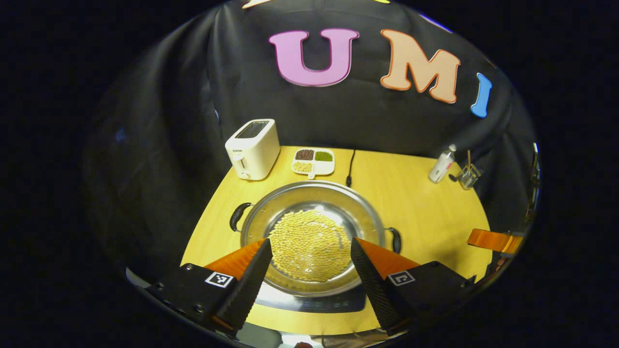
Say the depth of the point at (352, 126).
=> 558 millimetres
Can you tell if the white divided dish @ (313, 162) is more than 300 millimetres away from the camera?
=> Yes
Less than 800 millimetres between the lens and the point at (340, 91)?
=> Yes
